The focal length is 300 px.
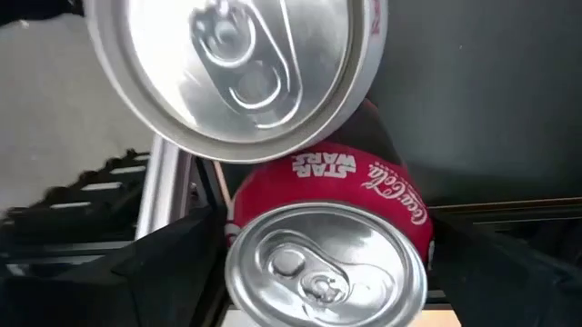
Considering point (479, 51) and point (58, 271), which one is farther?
point (58, 271)

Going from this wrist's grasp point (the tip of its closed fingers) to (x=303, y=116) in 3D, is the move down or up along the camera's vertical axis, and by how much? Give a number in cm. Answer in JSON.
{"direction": "up", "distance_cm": 3.0}

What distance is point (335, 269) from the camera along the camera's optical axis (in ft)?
0.271

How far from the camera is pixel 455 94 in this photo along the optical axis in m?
0.168

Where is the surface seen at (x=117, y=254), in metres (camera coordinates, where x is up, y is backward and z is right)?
(-0.020, -0.067, -0.040)

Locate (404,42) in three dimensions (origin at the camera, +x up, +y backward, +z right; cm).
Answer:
(6.8, -16.2, 6.2)

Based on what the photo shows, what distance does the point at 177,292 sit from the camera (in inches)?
3.02

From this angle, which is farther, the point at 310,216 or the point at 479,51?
the point at 479,51

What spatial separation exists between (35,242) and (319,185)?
1.022 feet

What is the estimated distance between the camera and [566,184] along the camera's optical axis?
178 millimetres

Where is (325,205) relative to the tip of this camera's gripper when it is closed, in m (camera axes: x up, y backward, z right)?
(0.008, 0.034, -0.002)

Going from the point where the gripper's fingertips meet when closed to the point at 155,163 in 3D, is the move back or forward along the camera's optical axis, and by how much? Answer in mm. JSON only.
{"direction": "forward", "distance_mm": 43}

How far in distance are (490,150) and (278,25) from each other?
170mm

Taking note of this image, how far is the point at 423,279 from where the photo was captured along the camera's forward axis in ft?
0.264

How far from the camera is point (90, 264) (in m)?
0.063

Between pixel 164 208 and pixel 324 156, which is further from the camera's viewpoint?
pixel 164 208

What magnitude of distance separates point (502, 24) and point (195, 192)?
193 mm

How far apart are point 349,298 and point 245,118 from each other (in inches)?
2.32

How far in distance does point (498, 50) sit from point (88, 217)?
0.328m

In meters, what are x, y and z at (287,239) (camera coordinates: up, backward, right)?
(-0.020, -0.081, -0.001)

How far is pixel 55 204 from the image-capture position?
286 millimetres

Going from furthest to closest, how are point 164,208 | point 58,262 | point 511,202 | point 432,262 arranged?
1. point 58,262
2. point 511,202
3. point 164,208
4. point 432,262

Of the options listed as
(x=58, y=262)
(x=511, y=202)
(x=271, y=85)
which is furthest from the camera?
(x=58, y=262)

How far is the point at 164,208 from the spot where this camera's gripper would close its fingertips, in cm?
8.5

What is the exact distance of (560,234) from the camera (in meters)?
0.165

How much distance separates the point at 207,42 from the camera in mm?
63

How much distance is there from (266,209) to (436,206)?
0.158 meters
